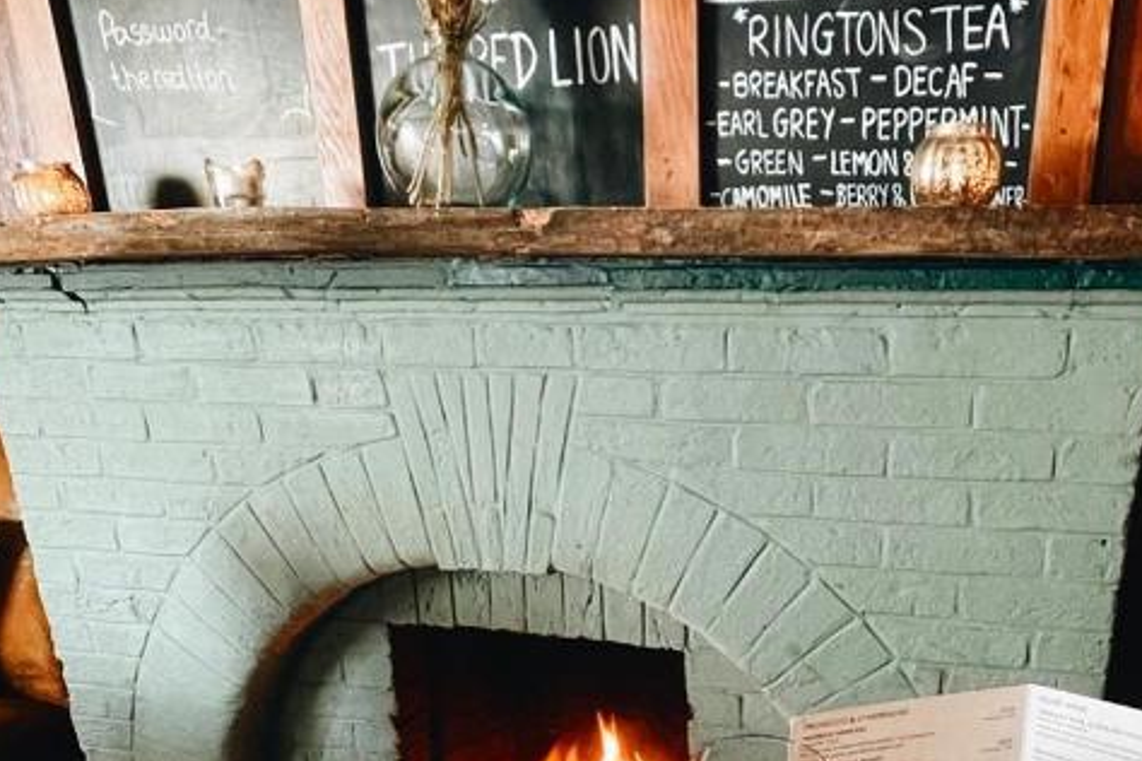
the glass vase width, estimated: 0.147 metres.
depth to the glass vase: 1.057 metres.
